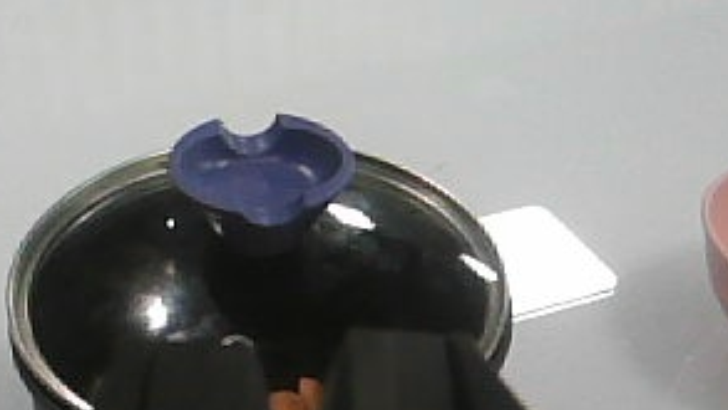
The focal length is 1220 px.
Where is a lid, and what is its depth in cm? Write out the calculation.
Location: (120, 267)
Endpoints: (7, 297), (491, 245)
Apparent span = √((491 − 7)² + (297 − 245)²) = 487 px
Physical span ≈ 16.9 cm
Depth = focal length × physical span ÷ apparent span = 1220 × 16.9 ÷ 487 = 42.3 cm
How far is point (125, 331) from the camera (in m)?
0.41
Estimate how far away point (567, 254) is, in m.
0.58
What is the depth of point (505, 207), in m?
0.62
